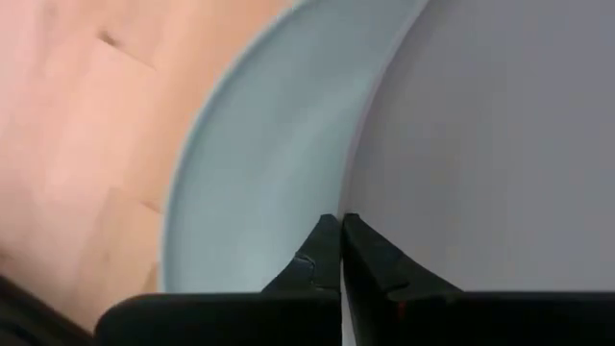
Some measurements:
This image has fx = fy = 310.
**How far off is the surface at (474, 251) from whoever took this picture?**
5.3 inches

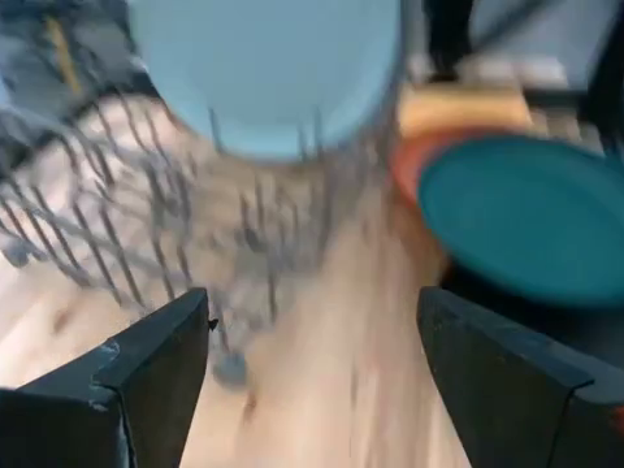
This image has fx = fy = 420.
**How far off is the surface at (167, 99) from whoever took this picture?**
18.5 inches

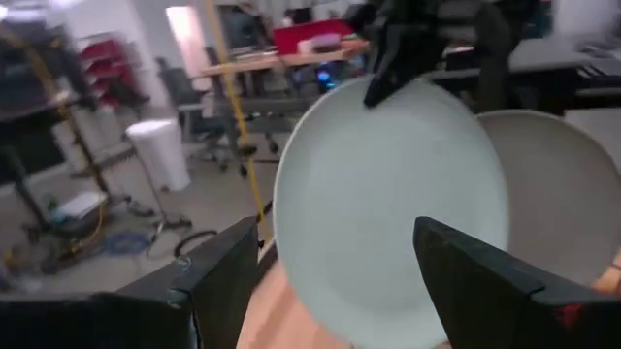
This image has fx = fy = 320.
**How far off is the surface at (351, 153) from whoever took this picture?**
11.9 inches

